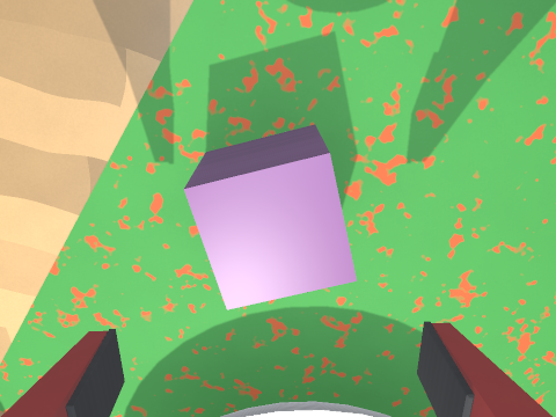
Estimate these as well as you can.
The depth of the block at (271,218) is 122 millimetres.
Along the camera's viewing axis, point (244,104) is 152 millimetres out.
Of point (317,49) and point (534,212), the shallower in depth is point (317,49).
Point (224,129) is at a depth of 155 millimetres.
Relative to the camera, point (20,20) sits at a depth of 141 millimetres.
Along the camera's viewing axis, point (368,34) is 143 millimetres out.
The z-distance from the camera to point (490,351) is 196 millimetres.
